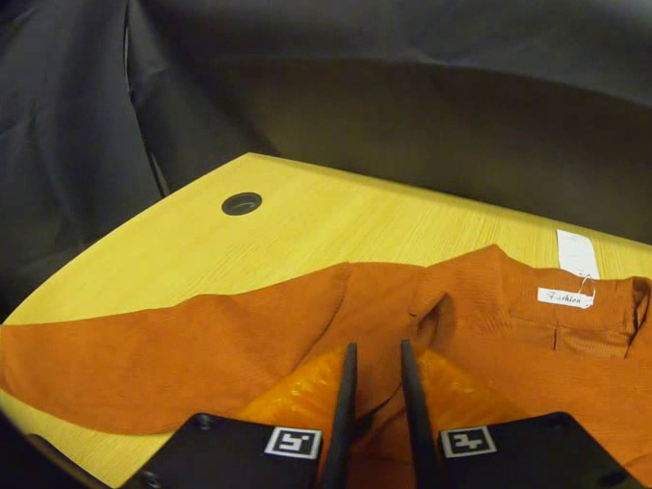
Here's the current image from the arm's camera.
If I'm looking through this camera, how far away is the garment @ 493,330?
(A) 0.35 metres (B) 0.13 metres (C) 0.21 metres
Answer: C
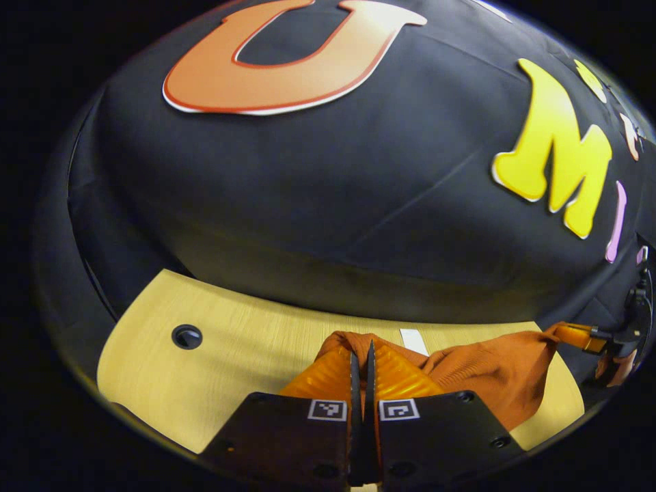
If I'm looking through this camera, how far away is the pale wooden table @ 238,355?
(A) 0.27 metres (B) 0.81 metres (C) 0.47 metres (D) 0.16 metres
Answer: A
